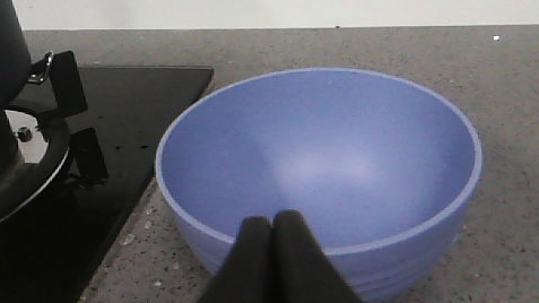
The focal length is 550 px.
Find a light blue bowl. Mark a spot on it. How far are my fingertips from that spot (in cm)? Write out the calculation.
Where the fingertips would meet: at (277, 254), depth: about 11.7 cm
Light blue bowl: at (364, 150), depth: about 32.0 cm
Ahead = object depth - fingertip depth = 32.0 - 11.7 = 20.3 cm
Right of the fingertips: about 5.1 cm
Down from the fingertips: about -0.5 cm
Distance = sqrt(ahead^2 + right^2 + down^2) = sqrt(20.3^2 + 5.1^2 + (-0.5)^2) = 20.9 cm
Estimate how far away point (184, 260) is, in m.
0.297
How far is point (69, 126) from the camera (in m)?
0.421
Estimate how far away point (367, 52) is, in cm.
50.0
